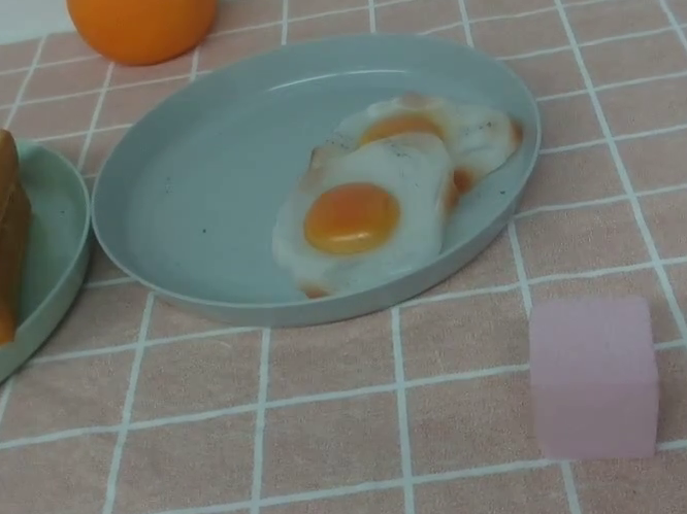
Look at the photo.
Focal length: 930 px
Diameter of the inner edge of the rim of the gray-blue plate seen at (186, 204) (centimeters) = 17.3
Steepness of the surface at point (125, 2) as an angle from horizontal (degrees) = 73
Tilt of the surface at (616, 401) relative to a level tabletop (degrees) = 86
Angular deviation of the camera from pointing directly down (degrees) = 51
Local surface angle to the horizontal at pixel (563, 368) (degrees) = 4
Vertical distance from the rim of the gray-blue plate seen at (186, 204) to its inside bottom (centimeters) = 1.6
